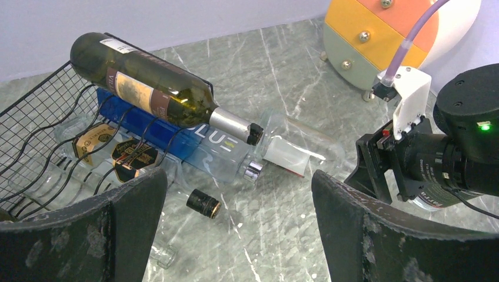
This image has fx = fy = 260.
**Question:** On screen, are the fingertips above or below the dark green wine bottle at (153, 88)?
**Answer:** below

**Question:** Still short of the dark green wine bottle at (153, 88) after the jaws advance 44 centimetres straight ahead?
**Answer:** no

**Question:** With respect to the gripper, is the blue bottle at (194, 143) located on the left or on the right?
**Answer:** left

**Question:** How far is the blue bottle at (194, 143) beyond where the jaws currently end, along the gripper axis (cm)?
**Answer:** about 17.5 centimetres

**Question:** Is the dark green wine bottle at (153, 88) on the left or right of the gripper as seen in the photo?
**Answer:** left

